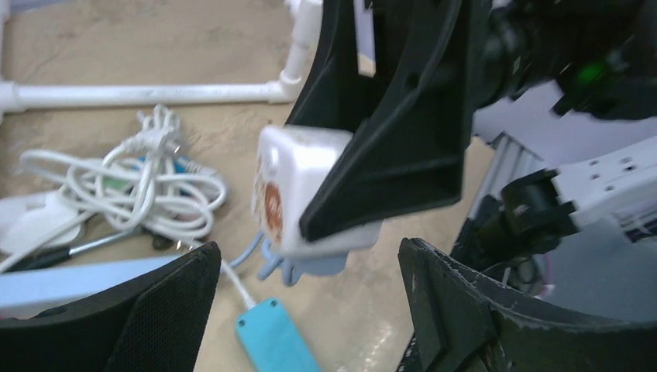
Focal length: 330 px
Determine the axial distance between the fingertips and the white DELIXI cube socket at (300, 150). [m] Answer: 0.030 m.
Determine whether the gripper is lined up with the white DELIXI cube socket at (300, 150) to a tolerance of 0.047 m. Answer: Yes.
